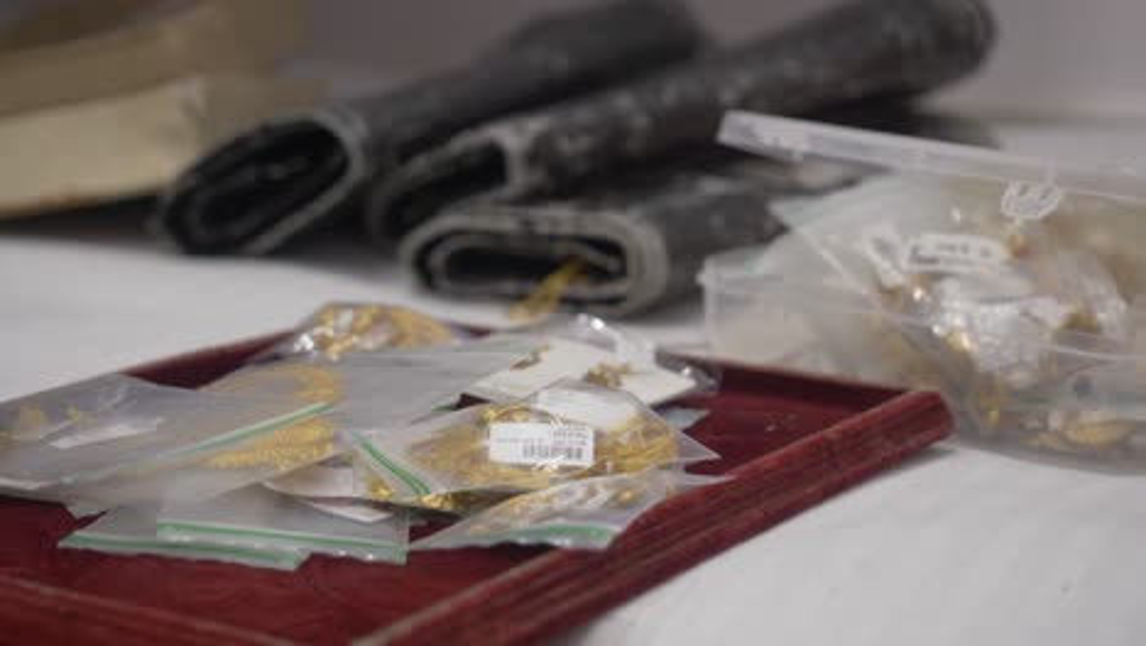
Q1. Which is further into the scene, the rolled dark fabric at pixel x=640, y=221 or the small plastic pouch at pixel x=317, y=434? Answer in JSON.
A1. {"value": "rolled dark fabric"}

Q2. Give an estimate of the overall length of the sticker tag on bag at pixel x=542, y=444. Answer in metres. Answer in JSON.
A2. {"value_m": 0.023}

